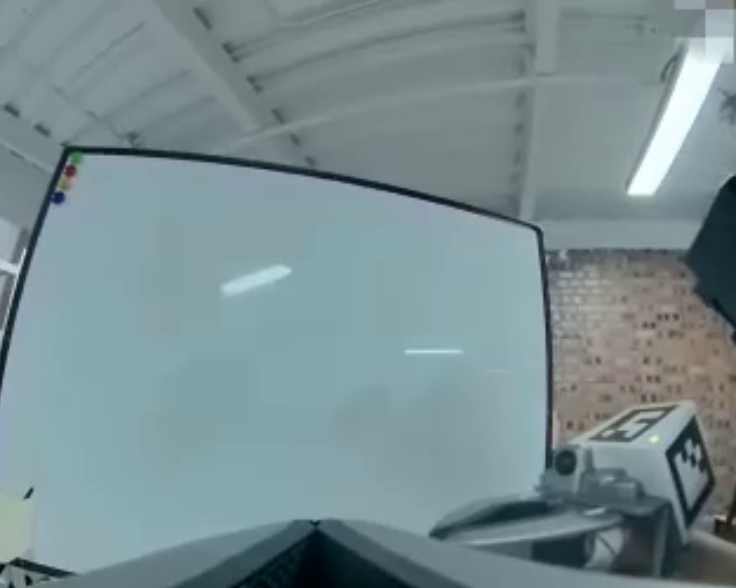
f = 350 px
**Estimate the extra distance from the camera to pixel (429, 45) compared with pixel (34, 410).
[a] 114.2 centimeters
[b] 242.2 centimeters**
a

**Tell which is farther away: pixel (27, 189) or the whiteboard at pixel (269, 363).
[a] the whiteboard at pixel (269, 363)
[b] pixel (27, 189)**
b

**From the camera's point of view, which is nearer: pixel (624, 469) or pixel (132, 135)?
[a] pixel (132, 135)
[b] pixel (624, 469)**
b

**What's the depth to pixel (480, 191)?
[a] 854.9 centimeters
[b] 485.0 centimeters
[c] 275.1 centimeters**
c

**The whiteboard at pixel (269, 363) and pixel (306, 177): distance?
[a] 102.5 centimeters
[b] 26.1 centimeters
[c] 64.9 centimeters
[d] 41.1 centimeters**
d

